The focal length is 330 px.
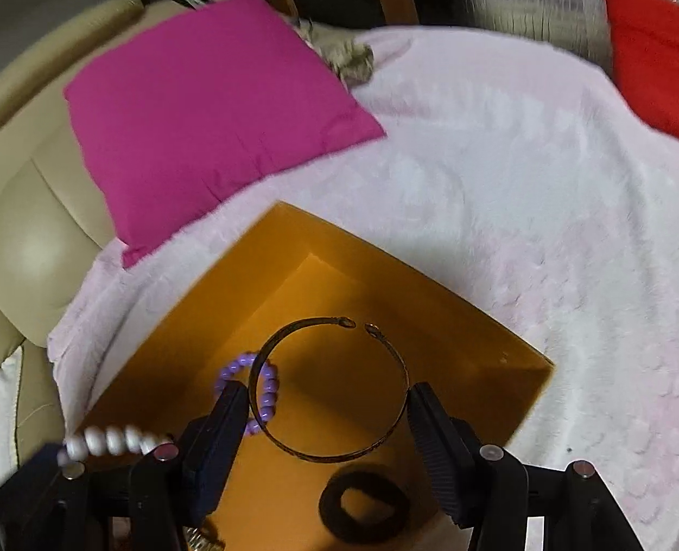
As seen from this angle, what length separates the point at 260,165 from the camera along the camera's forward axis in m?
0.39

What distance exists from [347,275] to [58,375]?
487mm

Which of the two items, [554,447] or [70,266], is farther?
[70,266]

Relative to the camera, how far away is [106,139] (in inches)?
13.44

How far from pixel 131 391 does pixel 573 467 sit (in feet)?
0.88

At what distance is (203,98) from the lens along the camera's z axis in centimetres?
35.7

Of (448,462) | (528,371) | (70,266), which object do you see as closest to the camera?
(448,462)

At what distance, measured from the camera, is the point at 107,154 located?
0.34 m

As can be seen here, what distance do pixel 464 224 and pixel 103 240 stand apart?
19.53 inches

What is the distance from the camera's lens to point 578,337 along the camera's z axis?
17.7cm

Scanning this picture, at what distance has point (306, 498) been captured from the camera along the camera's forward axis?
0.16 metres

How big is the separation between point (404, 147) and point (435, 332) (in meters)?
0.27

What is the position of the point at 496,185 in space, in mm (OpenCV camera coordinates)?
(151, -88, 289)

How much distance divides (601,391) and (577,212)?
0.536 feet

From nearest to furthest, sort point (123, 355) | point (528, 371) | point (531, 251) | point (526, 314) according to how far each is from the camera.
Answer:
point (528, 371)
point (526, 314)
point (531, 251)
point (123, 355)

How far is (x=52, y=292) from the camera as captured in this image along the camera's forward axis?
38.8 cm

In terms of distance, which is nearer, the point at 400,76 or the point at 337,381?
the point at 337,381

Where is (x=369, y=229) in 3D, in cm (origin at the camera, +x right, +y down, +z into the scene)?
(2.6, -4.0, 29.1)

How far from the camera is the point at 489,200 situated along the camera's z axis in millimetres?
275

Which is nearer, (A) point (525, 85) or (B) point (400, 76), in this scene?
(A) point (525, 85)

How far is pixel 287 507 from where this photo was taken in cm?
15.9

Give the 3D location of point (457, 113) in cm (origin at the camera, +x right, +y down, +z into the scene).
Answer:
(16.6, -22.8, 40.8)

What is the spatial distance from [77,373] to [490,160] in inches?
22.15
